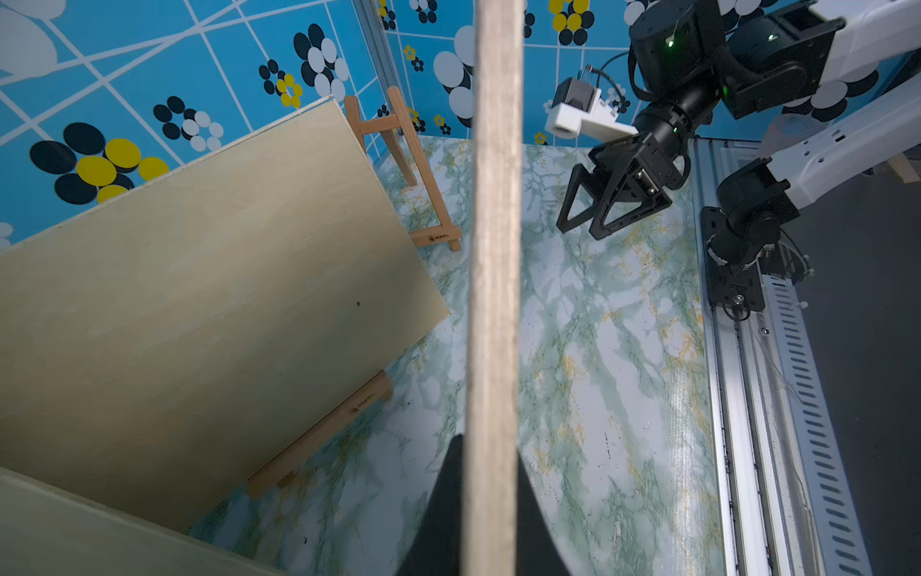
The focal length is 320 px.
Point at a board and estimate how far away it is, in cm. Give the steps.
Position in the image: (206, 308)
Endpoints: (121, 196), (265, 463)
Apparent size = √((265 - 121)² + (463 - 196)²) = 303 px
True size ≈ 32.2 cm
Distance from the camera = focal length × true size / apparent size = 320 × 32.2 / 303 = 34.0 cm
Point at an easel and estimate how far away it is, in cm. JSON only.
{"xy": [446, 233], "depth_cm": 59.3}
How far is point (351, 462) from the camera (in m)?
0.434
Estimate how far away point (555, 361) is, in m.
0.474
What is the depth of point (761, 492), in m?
0.363
